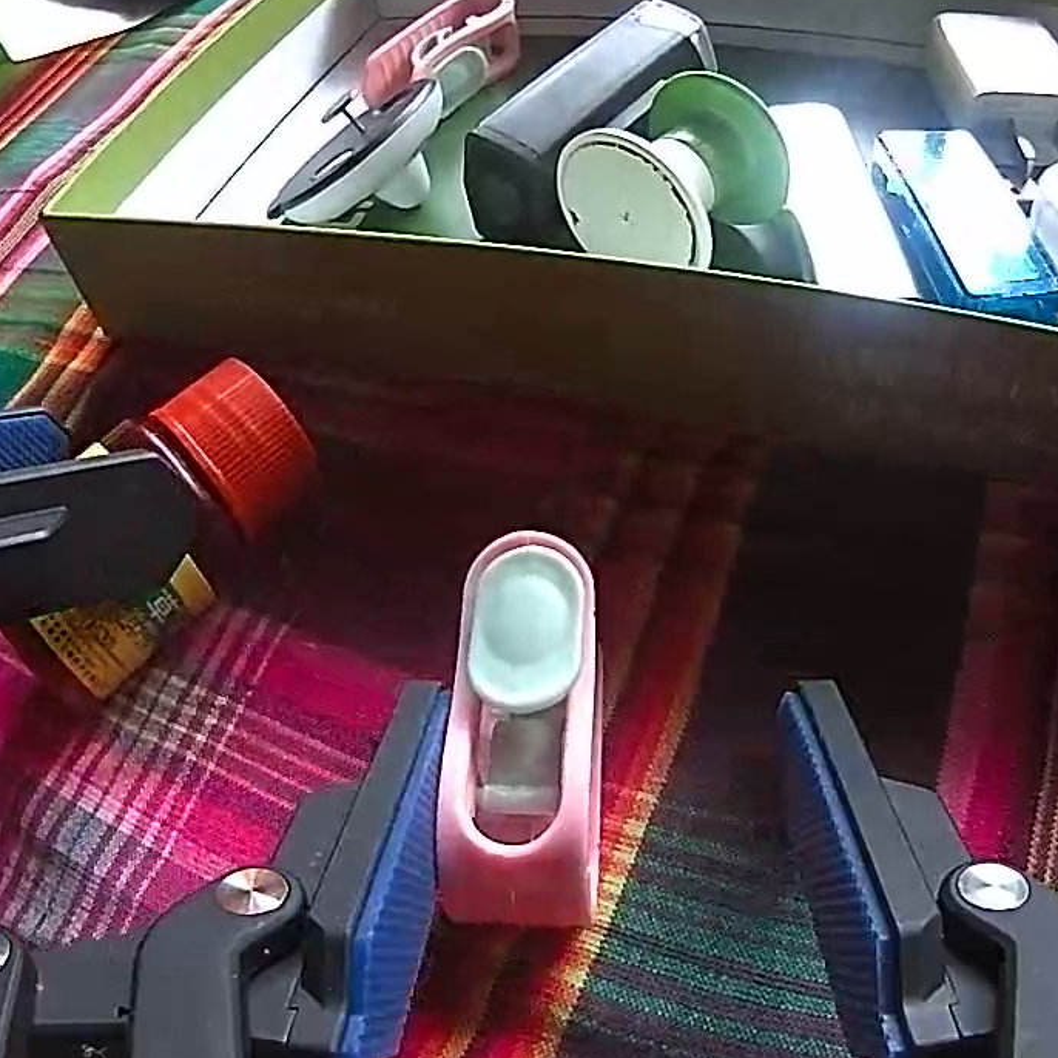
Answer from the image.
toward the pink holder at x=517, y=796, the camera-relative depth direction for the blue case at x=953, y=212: closer
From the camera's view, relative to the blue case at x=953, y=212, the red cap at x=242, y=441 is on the left.
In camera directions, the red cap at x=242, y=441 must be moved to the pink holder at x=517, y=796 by 0.05 metres right, 0.04 metres down and 0.04 metres back.
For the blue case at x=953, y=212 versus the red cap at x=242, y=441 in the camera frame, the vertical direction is up.
